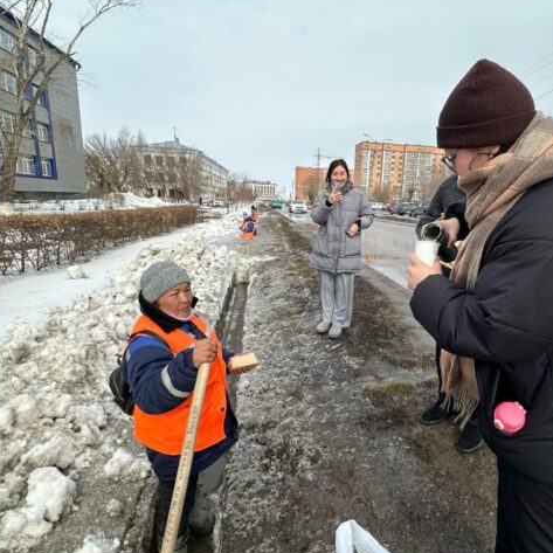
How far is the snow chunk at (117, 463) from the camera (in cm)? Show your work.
Edges: (127, 452), (108, 477)
Real span ≈ 19.5 cm
Apparent span = √((127 − 108)² + (477 − 452)²) = 31 px
Focal length ≈ 380 px
Depth = focal length × real span ÷ apparent span = 380 × 19.5 ÷ 31 = 239.0 cm
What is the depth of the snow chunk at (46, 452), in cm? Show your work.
Edges: (22, 455), (75, 455)
Real span ≈ 32.0 cm
Apparent span = 75 − 22 = 53 px
Depth = focal length × real span ÷ apparent span = 380 × 32.0 ÷ 53 = 229.4 cm
